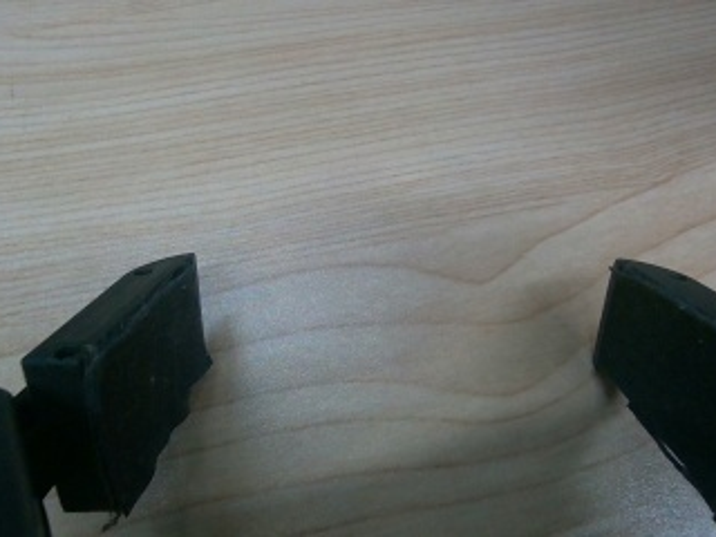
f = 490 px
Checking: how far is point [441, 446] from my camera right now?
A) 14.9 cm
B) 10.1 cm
B)

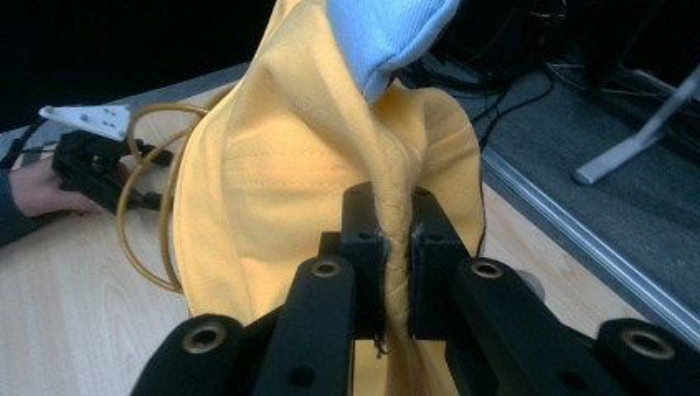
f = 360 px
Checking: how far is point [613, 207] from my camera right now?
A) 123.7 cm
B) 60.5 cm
A)

